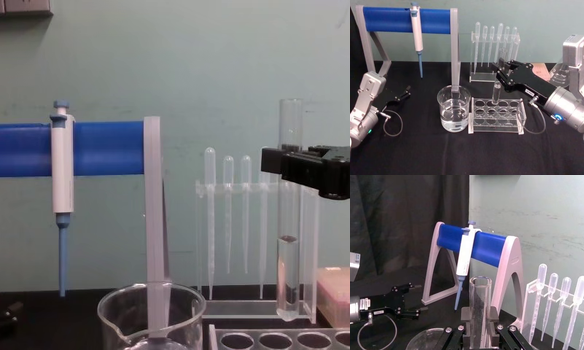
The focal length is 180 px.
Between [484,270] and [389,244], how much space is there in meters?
0.53

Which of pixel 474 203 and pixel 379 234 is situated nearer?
pixel 379 234

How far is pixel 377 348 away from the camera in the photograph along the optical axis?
0.44 metres

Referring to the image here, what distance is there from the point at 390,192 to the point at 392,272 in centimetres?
36.9

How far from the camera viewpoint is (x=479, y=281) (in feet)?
0.47

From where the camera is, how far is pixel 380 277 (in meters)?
0.80

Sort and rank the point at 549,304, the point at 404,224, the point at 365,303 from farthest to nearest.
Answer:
the point at 404,224
the point at 365,303
the point at 549,304

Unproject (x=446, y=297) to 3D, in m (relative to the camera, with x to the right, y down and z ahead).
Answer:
(-0.077, 0.131, 0.666)

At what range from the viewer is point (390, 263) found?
855 mm

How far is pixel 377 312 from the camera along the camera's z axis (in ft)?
1.35

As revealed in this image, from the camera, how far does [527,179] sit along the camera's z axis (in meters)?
0.71

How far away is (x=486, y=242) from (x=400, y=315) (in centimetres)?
26.6

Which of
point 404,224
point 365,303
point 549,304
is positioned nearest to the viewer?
point 549,304

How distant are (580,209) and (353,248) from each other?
869mm

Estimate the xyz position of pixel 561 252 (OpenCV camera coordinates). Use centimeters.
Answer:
(36.9, -4.2, 69.5)

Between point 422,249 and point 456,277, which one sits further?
point 422,249

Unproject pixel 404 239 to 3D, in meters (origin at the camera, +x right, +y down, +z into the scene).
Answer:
(-0.307, -0.111, 0.858)

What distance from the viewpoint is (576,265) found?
67.1 cm

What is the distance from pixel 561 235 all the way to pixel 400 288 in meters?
0.60

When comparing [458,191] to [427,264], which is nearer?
[458,191]

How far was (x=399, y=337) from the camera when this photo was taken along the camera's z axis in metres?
0.48

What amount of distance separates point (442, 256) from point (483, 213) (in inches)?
13.00

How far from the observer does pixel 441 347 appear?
120 mm
